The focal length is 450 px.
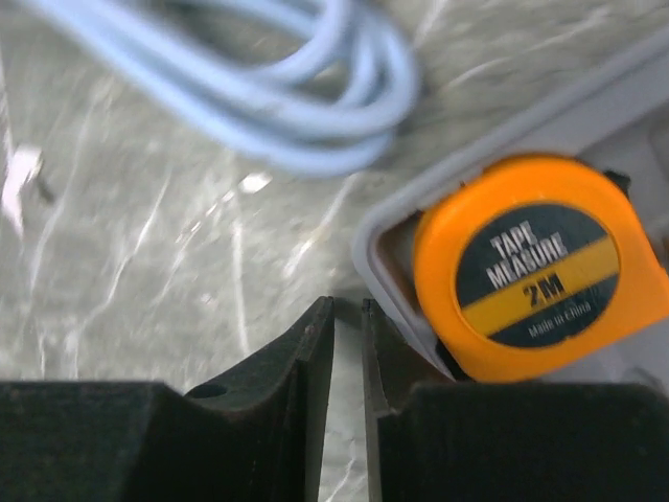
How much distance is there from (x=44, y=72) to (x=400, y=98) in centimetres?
11.4

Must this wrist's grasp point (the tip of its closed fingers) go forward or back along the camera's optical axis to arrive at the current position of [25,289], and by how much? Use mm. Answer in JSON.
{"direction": "forward", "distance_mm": 25}

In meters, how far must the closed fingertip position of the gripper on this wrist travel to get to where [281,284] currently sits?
0.024

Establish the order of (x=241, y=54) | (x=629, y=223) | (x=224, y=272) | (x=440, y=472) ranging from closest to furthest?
(x=440, y=472), (x=629, y=223), (x=241, y=54), (x=224, y=272)

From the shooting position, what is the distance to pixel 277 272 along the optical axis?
15.4 centimetres

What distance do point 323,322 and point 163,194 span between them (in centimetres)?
7.3

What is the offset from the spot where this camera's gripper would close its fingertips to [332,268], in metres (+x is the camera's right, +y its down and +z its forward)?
(-0.005, -0.012, 0.001)

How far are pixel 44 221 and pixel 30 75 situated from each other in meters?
0.048

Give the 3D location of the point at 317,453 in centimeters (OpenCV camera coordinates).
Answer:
(-0.4, 4.7, 10.6)

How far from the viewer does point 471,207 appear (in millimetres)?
109

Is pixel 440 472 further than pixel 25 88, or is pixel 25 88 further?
pixel 25 88

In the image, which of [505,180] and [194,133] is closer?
[505,180]

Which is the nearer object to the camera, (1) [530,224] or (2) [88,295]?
(1) [530,224]

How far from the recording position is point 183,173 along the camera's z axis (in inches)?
5.85

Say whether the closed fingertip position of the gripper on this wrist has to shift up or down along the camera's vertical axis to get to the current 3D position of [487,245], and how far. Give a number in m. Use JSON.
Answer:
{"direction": "up", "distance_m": 0.019}

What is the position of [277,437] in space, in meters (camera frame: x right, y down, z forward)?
(-0.007, 0.025, 0.061)

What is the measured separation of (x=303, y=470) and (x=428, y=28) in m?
0.113

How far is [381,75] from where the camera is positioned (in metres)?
0.117

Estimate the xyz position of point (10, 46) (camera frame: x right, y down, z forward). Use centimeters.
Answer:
(-10.0, -6.3, 14.5)

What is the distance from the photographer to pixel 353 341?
0.158 meters

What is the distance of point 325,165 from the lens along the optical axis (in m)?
0.112

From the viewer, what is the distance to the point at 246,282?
0.158 metres

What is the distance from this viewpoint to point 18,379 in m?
0.190

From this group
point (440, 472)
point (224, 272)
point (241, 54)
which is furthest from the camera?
point (224, 272)

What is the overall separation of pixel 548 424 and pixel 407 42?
117 mm

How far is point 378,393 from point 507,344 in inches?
2.28

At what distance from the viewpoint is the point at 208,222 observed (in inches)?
6.02
